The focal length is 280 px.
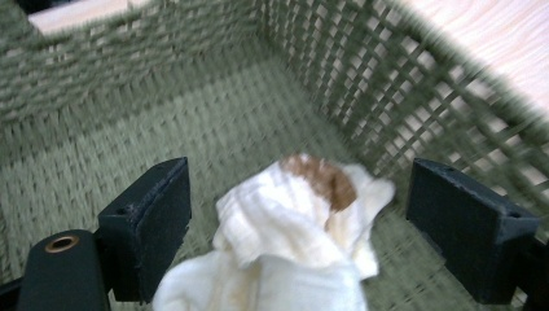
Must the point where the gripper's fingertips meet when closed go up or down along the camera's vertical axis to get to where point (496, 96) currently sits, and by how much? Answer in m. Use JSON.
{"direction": "up", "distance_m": 0.031}

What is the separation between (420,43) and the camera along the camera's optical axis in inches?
5.13

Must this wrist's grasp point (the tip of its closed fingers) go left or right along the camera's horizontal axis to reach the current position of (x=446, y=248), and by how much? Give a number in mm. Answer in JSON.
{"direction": "right", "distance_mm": 39}

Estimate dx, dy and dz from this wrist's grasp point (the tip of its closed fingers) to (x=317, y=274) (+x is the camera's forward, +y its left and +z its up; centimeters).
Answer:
(3.4, -1.3, -5.5)

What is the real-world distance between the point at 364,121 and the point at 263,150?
82 mm

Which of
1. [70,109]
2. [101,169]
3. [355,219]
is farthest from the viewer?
[70,109]

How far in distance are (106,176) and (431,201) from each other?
225 mm

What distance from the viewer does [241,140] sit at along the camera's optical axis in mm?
234

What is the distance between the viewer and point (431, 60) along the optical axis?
0.13 meters

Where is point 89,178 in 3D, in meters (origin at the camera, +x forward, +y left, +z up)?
(0.219, 0.145, -0.018)

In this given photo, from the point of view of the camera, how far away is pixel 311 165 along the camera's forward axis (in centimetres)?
18.0

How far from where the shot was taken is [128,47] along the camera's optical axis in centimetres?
22.9

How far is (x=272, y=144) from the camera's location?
9.13 inches

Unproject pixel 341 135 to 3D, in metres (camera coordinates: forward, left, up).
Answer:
(0.230, -0.054, 0.017)

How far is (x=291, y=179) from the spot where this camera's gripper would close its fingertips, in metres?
0.06

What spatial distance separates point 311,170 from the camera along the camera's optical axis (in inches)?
7.05

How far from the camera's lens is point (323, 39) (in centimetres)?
19.5

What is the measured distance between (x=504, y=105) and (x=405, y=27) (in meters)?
0.06

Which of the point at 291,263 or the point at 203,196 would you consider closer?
the point at 291,263

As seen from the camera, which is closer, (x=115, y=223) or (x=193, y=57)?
(x=115, y=223)

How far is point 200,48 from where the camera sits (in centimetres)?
26.7

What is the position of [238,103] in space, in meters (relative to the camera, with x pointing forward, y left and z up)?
(0.250, 0.032, 0.047)

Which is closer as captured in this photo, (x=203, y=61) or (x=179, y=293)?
(x=179, y=293)

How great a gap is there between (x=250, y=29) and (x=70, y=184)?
0.21 m

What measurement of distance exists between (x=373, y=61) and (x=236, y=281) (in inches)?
6.09

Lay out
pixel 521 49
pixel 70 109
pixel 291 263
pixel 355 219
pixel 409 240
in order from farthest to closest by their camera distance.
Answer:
pixel 521 49 > pixel 70 109 > pixel 409 240 > pixel 355 219 > pixel 291 263

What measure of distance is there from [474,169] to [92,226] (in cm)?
24.1
